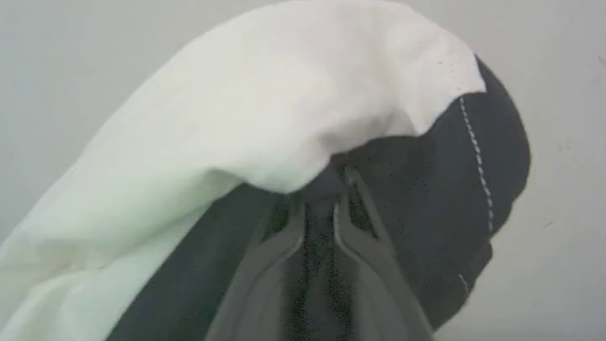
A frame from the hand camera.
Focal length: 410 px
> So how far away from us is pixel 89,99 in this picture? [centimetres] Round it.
46 cm
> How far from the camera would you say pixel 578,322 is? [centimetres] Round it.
55 cm
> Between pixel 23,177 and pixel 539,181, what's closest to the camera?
Pixel 539,181
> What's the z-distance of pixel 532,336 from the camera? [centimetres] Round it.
57 cm
